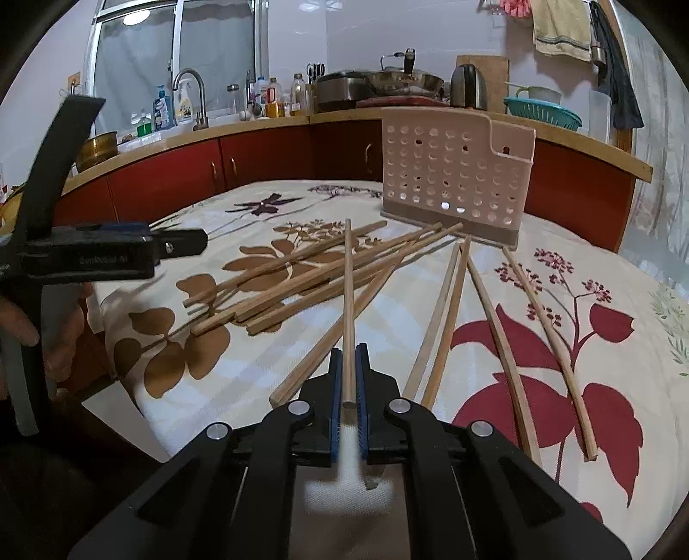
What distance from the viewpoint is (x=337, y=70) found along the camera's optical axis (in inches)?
50.35

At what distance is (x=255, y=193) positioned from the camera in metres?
0.503

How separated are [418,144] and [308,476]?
31.6 centimetres

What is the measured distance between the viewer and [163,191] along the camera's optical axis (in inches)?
25.75

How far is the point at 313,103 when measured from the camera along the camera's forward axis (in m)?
1.021

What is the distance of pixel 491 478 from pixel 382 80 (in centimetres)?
111.3

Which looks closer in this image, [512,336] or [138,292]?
[512,336]

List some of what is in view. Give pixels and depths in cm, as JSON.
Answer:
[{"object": "holder", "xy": [456, 172], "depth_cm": 25.2}]

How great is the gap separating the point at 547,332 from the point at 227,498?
8.22 inches

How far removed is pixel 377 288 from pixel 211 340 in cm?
12.8

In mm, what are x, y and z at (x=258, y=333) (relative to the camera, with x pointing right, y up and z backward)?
(-60, -28, -168)

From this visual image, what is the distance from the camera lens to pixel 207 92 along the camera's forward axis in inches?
43.41

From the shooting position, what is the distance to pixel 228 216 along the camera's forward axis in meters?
0.387

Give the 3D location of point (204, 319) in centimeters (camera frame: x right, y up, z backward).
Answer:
(-10.9, -2.2, -18.0)

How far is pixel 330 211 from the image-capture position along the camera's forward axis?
0.366 m

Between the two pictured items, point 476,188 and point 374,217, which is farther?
point 374,217

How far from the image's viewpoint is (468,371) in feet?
0.441

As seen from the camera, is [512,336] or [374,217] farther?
[374,217]
